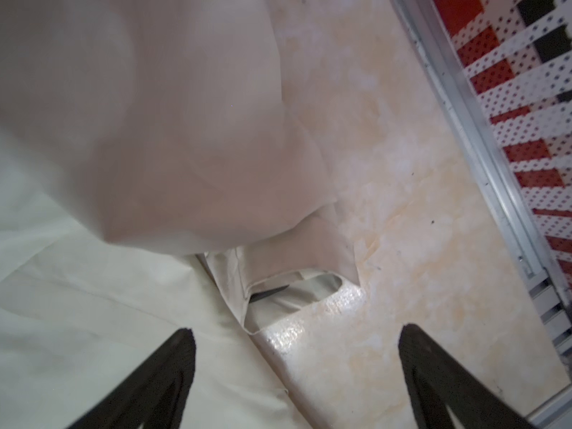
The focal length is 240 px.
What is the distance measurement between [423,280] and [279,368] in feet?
0.471

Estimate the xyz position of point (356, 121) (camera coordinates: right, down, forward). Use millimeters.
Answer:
(58, -72, 195)

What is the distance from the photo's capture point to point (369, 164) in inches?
7.94

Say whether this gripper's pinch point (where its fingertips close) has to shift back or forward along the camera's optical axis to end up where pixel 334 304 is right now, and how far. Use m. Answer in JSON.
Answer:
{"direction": "forward", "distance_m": 0.111}

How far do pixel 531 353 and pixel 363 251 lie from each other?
191 mm

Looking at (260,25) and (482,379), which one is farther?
(482,379)

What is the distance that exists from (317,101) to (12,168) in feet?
0.713

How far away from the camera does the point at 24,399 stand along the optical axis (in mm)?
193

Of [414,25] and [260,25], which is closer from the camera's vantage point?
[260,25]

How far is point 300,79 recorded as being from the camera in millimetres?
191

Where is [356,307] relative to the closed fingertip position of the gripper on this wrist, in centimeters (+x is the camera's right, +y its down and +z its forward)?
(5.8, 2.6, 11.2)

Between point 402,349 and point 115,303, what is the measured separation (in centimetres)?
20.3

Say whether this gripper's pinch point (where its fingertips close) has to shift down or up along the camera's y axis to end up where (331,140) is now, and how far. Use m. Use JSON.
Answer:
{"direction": "up", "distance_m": 0.107}

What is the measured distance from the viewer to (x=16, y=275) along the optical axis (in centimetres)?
18.5

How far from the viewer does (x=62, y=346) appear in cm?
19.2

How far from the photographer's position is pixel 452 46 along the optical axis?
23.2cm

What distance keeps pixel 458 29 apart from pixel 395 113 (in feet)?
0.365

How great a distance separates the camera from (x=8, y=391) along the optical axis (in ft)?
0.629

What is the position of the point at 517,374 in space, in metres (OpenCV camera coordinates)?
(0.220, 0.141, 0.222)

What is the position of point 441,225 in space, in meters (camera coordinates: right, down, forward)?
(0.138, 0.009, 0.208)

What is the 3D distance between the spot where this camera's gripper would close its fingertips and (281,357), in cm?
12.6

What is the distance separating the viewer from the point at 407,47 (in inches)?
7.77

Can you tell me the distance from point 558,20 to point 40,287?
41.5 cm

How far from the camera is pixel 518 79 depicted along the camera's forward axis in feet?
0.651
